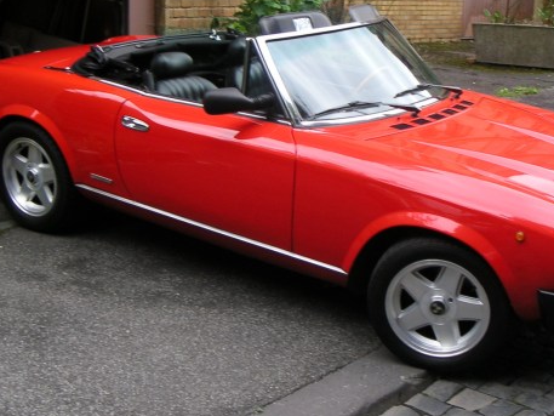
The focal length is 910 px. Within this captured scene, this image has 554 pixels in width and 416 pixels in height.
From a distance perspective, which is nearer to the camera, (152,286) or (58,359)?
(58,359)

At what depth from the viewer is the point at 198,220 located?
4.69 meters

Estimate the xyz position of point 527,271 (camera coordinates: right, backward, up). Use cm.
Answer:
(100, -358, -25)

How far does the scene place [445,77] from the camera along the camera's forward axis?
428 inches

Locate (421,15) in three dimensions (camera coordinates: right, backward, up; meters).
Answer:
(2.26, -14.09, 3.02)

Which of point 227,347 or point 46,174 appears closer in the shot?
point 227,347

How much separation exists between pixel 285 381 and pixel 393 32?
2302 millimetres

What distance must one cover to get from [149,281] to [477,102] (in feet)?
6.76

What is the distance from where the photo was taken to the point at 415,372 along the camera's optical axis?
3965mm

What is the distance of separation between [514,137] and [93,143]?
7.49 ft

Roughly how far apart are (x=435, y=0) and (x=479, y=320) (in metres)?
11.3

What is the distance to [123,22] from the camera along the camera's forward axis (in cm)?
905

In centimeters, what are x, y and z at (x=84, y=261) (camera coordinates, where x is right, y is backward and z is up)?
(-107, -517, -30)

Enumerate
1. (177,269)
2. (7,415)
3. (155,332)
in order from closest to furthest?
(7,415) → (155,332) → (177,269)

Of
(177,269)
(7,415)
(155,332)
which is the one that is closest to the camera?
(7,415)

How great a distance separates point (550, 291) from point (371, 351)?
95cm

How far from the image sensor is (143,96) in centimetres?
499

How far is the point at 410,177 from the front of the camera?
3.90 metres

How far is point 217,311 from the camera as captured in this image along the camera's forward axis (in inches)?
179

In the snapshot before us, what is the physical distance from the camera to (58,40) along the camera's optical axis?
403 inches

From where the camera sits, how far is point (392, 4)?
44.5ft

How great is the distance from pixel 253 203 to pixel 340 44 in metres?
1.05
